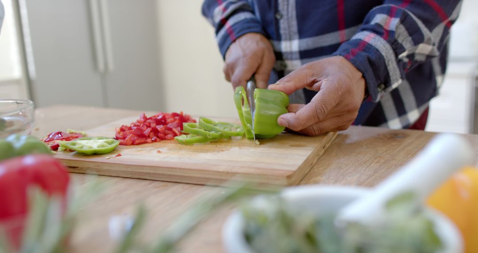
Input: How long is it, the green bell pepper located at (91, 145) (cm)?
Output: 7.4
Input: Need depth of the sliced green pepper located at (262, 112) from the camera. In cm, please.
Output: 90.1
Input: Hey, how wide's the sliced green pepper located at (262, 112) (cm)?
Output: 7.1
